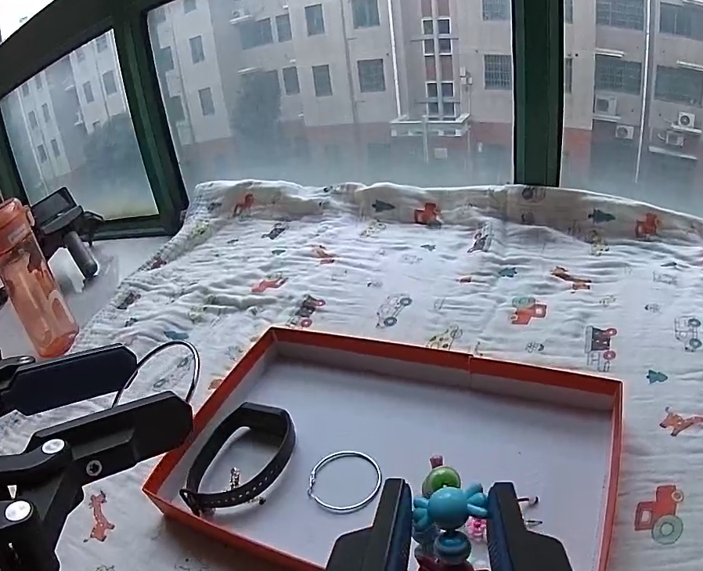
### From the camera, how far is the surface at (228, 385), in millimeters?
The surface at (228, 385) sits about 392 millimeters away.

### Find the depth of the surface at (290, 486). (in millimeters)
That's 318 millimeters.

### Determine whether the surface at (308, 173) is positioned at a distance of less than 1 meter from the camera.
Yes

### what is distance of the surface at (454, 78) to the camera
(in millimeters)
I'd say 569 millimeters.

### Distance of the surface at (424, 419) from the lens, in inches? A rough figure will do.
Somewhere near 14 inches.

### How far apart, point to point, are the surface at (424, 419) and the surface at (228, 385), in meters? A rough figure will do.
I'd say 0.17 meters.

